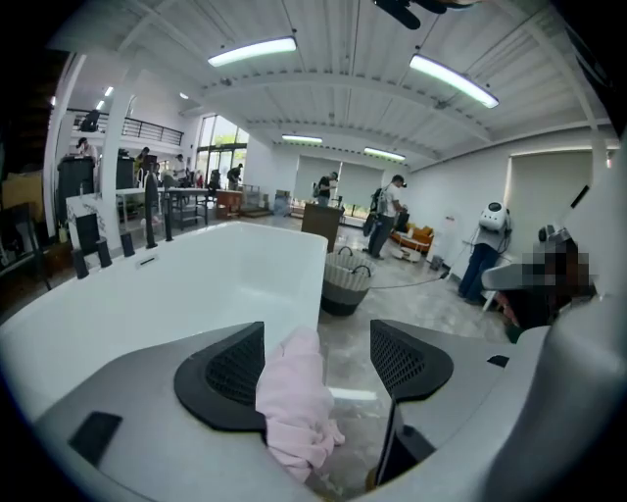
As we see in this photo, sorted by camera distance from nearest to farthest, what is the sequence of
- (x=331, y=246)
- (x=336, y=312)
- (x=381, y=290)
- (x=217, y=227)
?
(x=217, y=227) < (x=336, y=312) < (x=381, y=290) < (x=331, y=246)

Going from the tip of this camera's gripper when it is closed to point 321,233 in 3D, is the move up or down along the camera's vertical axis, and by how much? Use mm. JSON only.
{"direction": "up", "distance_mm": 273}

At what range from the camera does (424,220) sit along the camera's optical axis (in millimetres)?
3911

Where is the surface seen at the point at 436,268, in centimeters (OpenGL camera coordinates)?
(238.9, -35.0, -256.6)

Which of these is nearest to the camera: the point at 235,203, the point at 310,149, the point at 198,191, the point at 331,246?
the point at 331,246

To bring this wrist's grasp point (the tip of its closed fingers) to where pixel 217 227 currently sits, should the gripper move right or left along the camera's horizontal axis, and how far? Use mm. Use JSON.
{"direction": "left", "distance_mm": 635}

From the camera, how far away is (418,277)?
206.8 cm

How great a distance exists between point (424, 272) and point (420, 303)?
126.9 cm

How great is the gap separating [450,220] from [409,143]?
231.3 cm

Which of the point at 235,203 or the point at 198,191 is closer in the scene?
the point at 198,191

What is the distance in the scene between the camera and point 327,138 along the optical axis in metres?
3.988

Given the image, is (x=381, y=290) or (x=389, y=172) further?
(x=389, y=172)

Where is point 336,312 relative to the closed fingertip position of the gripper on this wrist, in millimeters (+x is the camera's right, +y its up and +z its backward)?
(124, -410, -962)

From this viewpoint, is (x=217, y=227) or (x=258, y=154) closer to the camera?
(x=217, y=227)

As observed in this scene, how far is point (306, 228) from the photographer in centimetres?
188.4

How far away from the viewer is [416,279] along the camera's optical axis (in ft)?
6.535

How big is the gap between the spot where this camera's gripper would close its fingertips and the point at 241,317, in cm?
88.6

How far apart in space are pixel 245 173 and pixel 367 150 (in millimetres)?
4198

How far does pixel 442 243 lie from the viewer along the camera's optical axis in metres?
2.759

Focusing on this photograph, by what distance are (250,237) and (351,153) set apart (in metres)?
5.023

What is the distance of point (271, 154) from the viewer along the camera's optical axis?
14.868 ft

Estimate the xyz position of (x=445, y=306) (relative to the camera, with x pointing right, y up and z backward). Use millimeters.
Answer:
(1475, -649, -1374)

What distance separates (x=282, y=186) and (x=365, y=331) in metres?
5.113

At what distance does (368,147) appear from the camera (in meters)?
3.532

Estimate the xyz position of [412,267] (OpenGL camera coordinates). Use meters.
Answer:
(1.762, -0.304, -2.522)

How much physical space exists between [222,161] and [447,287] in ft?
23.268

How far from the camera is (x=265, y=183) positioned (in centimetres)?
487.9
